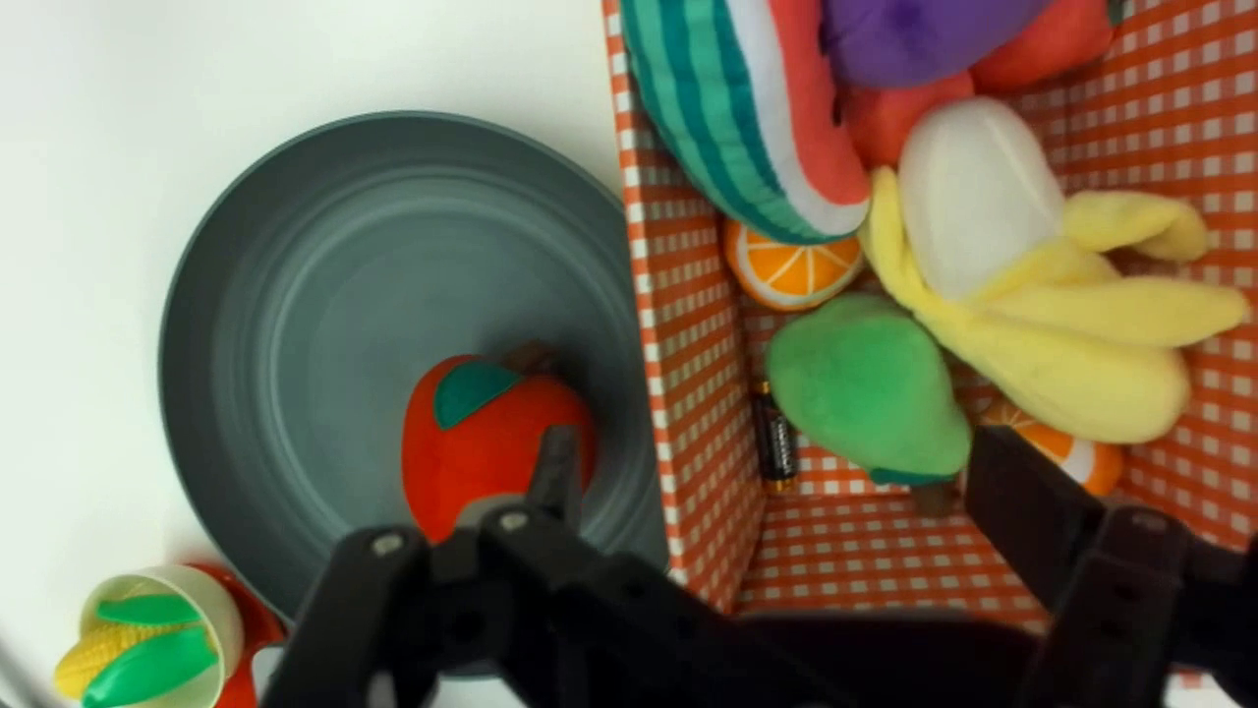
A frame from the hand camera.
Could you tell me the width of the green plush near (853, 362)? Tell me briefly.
5.4 centimeters wide.
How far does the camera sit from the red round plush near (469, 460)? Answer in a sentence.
The red round plush near (469, 460) sits about 26.2 centimeters away.
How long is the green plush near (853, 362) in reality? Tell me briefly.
About 7.8 centimeters.
